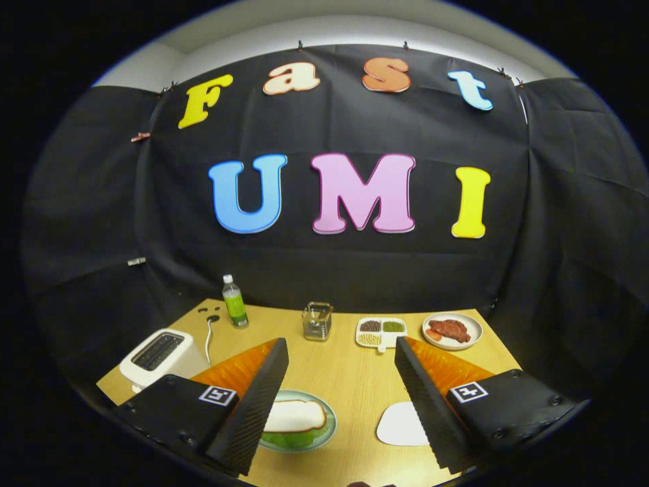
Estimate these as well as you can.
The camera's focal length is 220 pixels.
pixel (466, 118) z-depth (cm): 60.7
pixel (325, 145) z-depth (cm): 71.9
pixel (238, 106) z-depth (cm): 72.5
pixel (402, 125) z-depth (cm): 66.3
